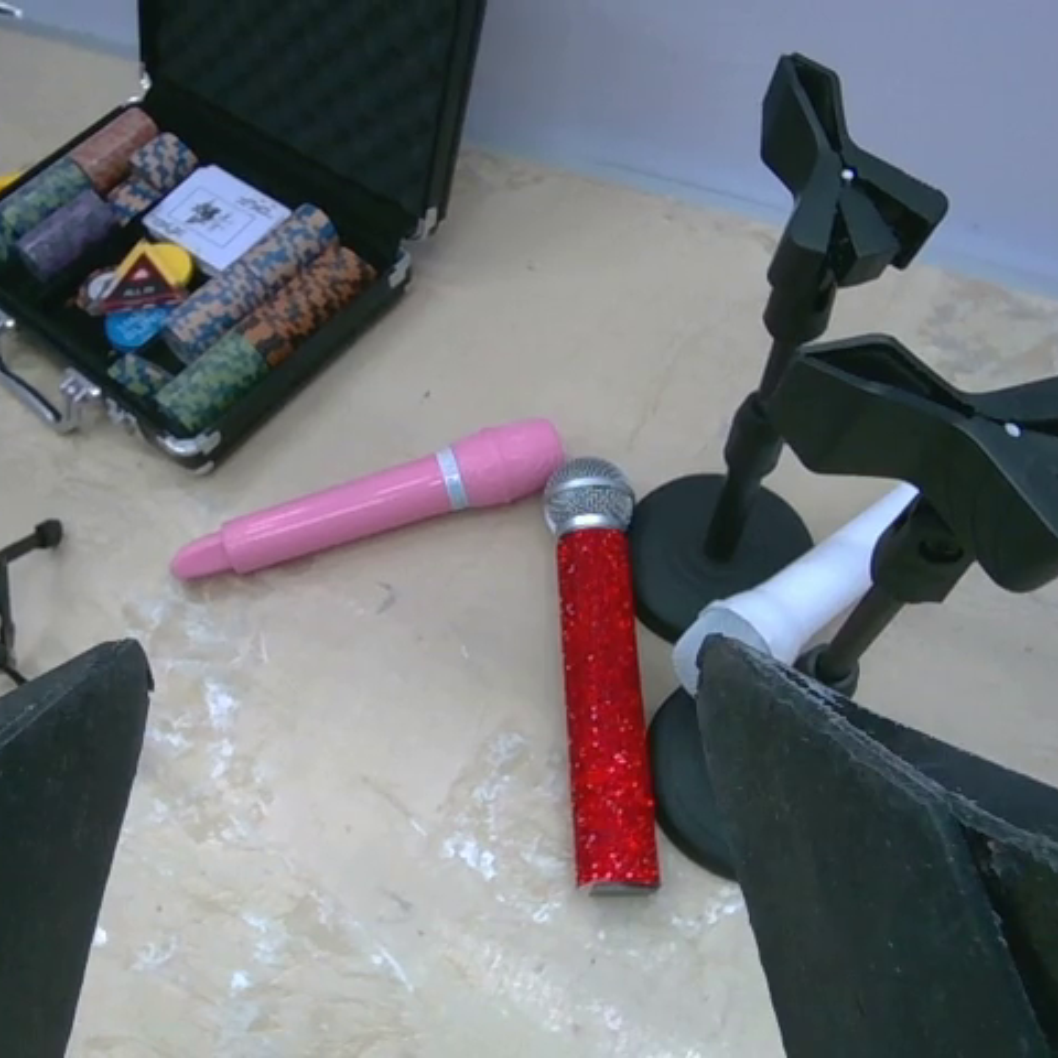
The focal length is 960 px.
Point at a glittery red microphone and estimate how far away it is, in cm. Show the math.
Location: (585, 494)
Edges: (586, 458), (616, 894)
Span in the image = √((616 - 586)² + (894 - 458)²) = 437 px
True span ≈ 22.5 cm
Depth = focal length × true span / span in the image = 960 × 22.5 / 437 = 49.4 cm
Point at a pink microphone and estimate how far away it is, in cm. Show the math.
Location: (494, 463)
Edges: (174, 572), (561, 443)
Span in the image = √((561 - 174)² + (572 - 443)²) = 408 px
True span ≈ 23.4 cm
Depth = focal length × true span / span in the image = 960 × 23.4 / 408 = 55.1 cm
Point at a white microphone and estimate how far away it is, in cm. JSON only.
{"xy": [774, 616], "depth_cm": 45.8}
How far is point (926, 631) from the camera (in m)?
0.510
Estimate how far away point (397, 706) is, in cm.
52.1
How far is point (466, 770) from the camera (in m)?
0.499
